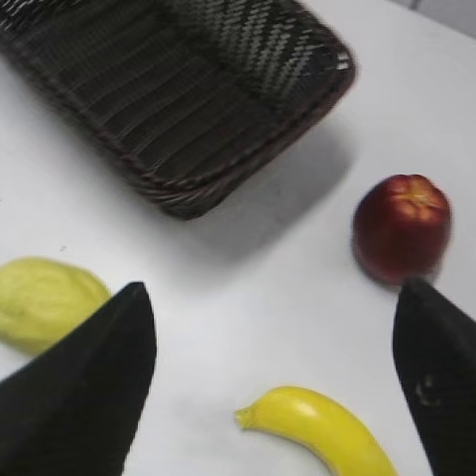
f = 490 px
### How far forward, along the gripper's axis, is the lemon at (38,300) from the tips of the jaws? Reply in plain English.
It's 14.4 centimetres.

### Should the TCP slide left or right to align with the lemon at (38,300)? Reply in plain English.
Should be left.

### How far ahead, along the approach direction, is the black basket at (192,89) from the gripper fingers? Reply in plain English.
I'd say 31.4 centimetres.

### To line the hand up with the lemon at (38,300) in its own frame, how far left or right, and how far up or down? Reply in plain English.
You'd move 13.7 centimetres to the left and 8.8 centimetres down.

